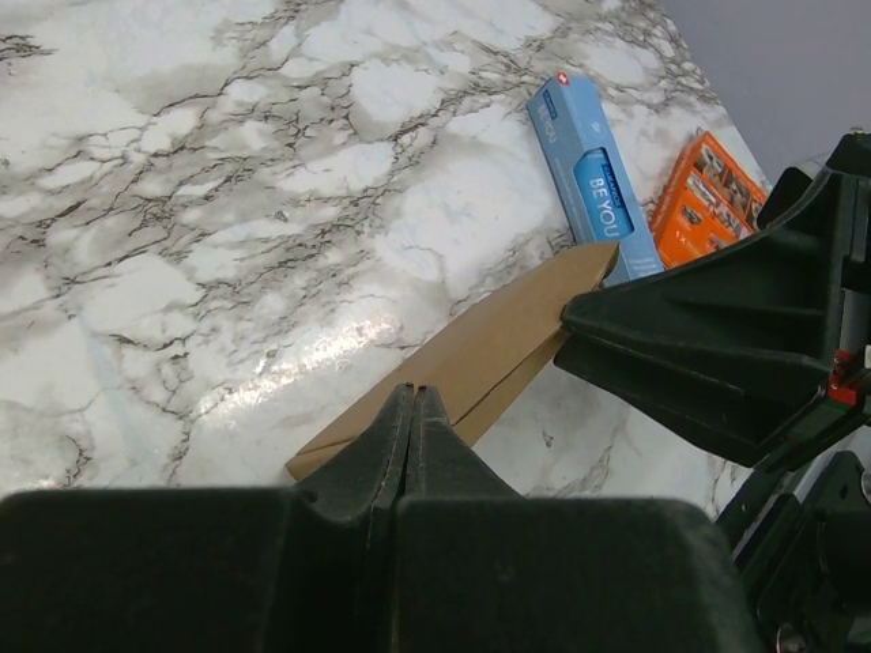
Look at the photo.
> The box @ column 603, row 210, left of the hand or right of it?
My answer: right.
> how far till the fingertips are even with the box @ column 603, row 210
About 0.204 m along the axis.
